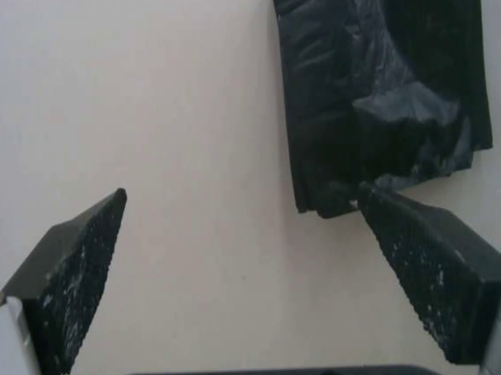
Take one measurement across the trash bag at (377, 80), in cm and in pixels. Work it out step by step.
Actual span ~ 29.4 cm
Edges: (283, 88), (484, 72)
Span in the image = sqrt((484 - 283)**2 + (88 - 72)**2) = 202 px
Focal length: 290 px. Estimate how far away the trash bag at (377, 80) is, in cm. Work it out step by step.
Distance = focal length * actual span / span in the image = 290 * 29.4 / 202 = 42.2 cm
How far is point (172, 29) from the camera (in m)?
0.492
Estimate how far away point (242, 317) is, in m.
0.521
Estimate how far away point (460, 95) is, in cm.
41.4
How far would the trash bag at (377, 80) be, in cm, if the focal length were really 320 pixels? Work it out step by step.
Distance = focal length * actual span / span in the image = 320 * 29.4 / 202 = 46.6 cm
